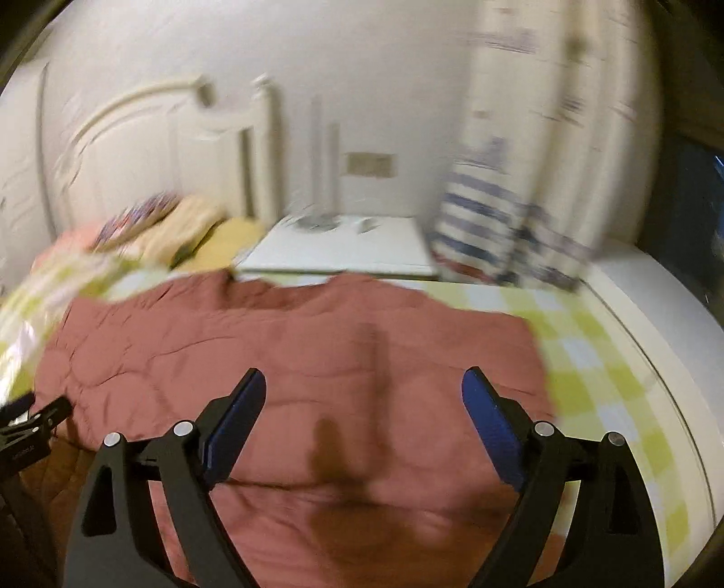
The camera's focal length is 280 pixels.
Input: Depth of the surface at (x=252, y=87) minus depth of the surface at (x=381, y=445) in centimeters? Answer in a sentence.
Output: Along the viewing axis, the surface at (x=252, y=87) lies beyond the surface at (x=381, y=445) by 59.1 centimetres.
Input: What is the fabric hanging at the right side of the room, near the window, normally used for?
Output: It is normally used to cover a window for privacy and to block light.
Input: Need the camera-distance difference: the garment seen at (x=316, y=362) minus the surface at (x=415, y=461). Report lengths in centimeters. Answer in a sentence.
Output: The garment seen at (x=316, y=362) is more remote from the camera than the surface at (x=415, y=461) by 4.1 centimetres.
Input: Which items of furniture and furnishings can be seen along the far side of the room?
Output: A white headboard, pillows, a white bedside table and a patterned curtain.
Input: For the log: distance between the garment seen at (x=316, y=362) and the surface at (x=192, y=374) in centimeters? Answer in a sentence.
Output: Measured point to point, the garment seen at (x=316, y=362) and the surface at (x=192, y=374) are 9.1 centimetres apart.
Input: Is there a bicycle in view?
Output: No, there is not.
